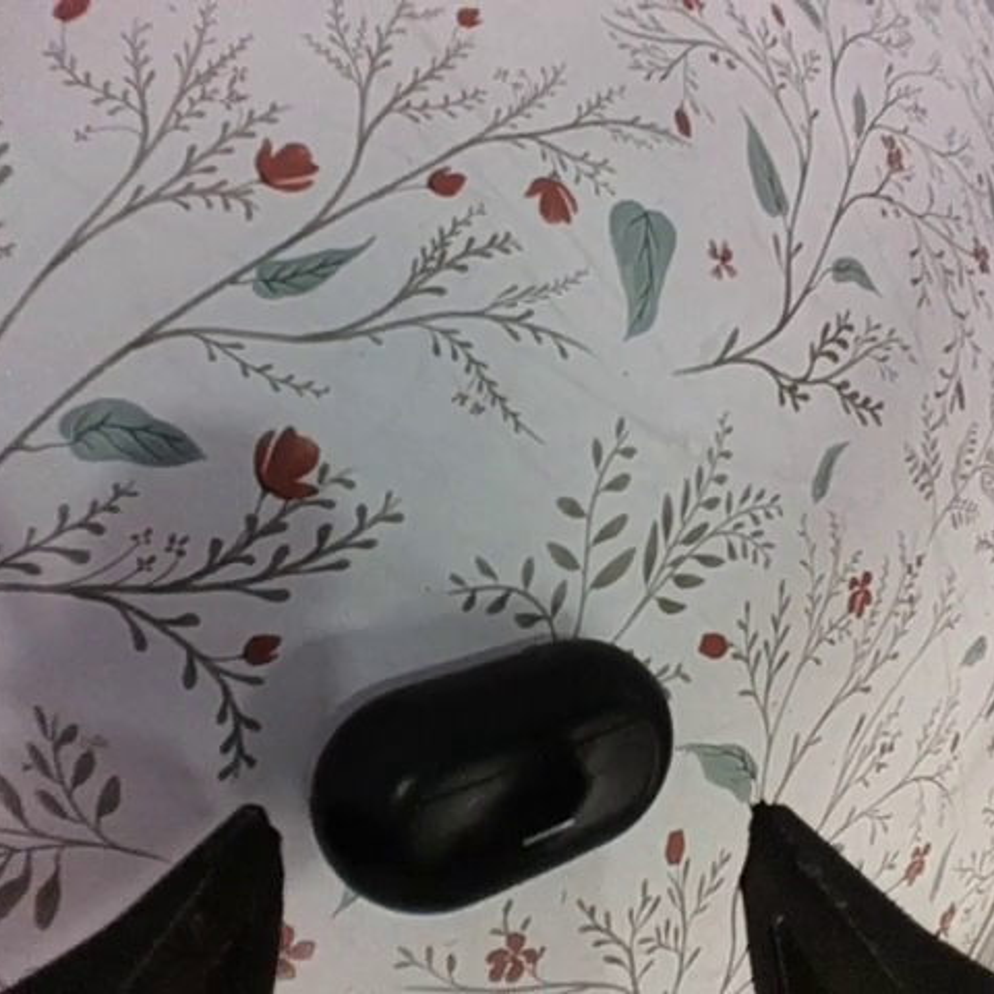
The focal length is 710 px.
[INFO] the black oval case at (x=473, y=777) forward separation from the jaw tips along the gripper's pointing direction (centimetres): 1.0
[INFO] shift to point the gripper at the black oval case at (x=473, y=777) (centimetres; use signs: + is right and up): -0.6, 0.4
